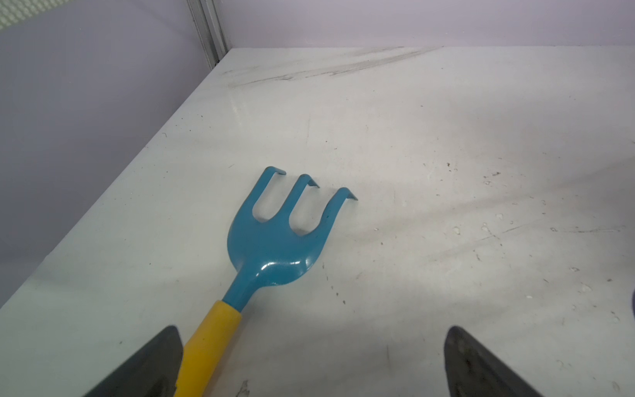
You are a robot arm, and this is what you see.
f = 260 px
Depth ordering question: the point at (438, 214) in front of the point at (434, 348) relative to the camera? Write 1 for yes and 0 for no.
0
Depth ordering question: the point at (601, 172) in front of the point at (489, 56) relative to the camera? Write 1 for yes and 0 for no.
1
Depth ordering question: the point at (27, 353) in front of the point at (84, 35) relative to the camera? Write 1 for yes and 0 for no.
1
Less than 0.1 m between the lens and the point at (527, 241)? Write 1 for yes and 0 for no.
0
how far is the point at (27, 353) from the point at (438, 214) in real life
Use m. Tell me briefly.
The distance is about 0.273 m.
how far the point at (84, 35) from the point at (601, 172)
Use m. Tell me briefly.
My estimate is 0.466 m.
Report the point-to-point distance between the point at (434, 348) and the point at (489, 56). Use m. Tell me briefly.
I get 0.337 m.
